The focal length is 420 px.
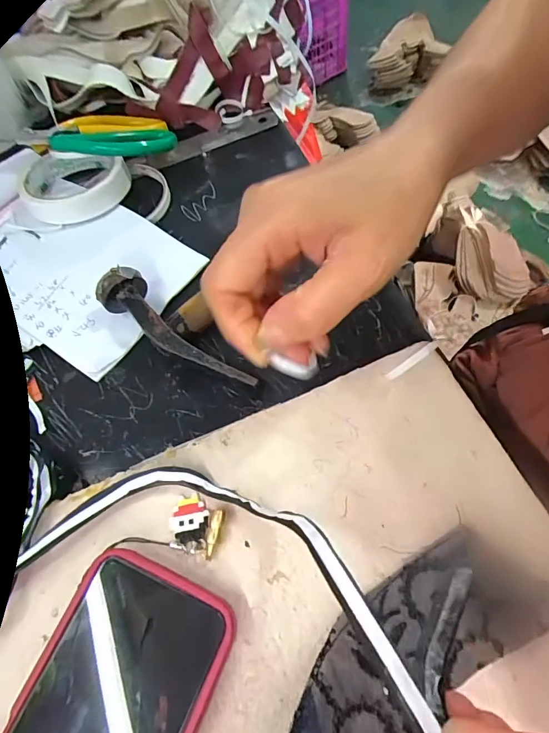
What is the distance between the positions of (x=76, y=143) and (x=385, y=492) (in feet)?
1.199

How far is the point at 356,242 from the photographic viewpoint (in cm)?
16.8

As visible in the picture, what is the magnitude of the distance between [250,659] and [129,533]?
8.9 centimetres

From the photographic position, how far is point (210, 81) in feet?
1.329

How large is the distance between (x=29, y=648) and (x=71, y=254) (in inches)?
10.50

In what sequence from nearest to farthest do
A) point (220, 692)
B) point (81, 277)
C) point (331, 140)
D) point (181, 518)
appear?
point (220, 692)
point (181, 518)
point (81, 277)
point (331, 140)

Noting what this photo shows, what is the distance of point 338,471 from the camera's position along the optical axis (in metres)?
0.236

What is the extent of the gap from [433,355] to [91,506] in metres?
0.212

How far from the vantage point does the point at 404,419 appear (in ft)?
0.799

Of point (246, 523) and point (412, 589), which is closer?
point (412, 589)

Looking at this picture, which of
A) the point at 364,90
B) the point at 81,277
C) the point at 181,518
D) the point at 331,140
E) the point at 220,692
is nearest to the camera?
the point at 220,692

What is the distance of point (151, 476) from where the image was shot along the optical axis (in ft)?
0.764

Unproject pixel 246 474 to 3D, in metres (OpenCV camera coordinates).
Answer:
(-0.016, 0.061, 0.240)

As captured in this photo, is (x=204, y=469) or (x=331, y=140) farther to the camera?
(x=331, y=140)

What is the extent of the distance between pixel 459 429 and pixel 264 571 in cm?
13.1

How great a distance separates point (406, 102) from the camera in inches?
64.98

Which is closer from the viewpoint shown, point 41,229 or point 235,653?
point 235,653

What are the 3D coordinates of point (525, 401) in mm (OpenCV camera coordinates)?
(183, 25, 309)

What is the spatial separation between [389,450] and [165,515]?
0.130 metres

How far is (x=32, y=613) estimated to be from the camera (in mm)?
221

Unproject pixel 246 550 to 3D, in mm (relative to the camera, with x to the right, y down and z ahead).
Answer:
(-15, 97, 224)

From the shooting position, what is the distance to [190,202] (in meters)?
0.377

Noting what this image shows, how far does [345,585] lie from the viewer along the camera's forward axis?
0.532 ft
